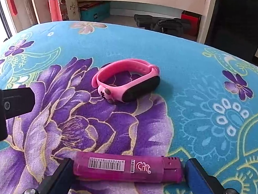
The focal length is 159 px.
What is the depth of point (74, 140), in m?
0.13
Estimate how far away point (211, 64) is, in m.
0.18
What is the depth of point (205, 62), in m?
0.18
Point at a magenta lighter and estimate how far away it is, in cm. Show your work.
Position in the image: (127, 169)
Endpoints: (128, 182), (129, 155)
Span in pixels = √((129 − 128)² + (182 − 155)²) = 27 px
Physical span ≈ 2.0 cm
Distance = focal length × physical span / span in pixels = 159 × 2.0 / 27 = 11.8 cm
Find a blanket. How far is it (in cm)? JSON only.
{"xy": [220, 94], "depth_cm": 15.3}
